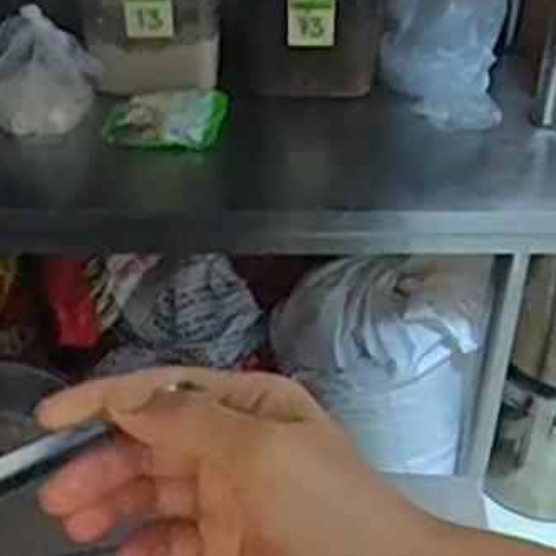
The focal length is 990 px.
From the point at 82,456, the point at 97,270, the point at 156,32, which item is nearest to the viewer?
the point at 82,456

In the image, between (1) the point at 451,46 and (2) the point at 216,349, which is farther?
(2) the point at 216,349

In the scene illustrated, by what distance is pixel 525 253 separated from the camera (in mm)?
1219

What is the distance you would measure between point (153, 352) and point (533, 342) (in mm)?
569

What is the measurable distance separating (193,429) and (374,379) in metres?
1.08

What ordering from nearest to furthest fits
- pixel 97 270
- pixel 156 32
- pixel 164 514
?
1. pixel 164 514
2. pixel 156 32
3. pixel 97 270

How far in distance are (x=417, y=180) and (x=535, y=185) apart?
16.3cm

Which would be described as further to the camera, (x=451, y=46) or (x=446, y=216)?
(x=451, y=46)

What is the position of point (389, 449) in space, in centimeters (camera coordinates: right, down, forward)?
(16.1, 24.9, 141.9)

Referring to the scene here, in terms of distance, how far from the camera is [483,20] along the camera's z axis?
1323 mm

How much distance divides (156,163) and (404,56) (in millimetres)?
362

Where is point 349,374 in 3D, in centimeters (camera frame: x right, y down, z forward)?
(10.1, 13.7, 139.7)

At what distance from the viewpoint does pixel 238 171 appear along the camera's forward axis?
4.318ft

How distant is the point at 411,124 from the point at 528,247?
238 millimetres

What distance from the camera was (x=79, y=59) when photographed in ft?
4.16

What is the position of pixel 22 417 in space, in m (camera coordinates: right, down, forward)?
(-0.315, 0.174, 1.235)

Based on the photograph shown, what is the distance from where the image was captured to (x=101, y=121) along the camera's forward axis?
4.257 feet

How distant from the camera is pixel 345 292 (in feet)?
4.61

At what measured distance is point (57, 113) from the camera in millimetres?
1247

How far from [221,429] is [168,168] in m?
0.96

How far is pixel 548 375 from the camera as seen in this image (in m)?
1.50

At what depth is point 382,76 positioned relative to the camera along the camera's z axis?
133.1 cm

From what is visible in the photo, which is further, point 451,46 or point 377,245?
point 451,46
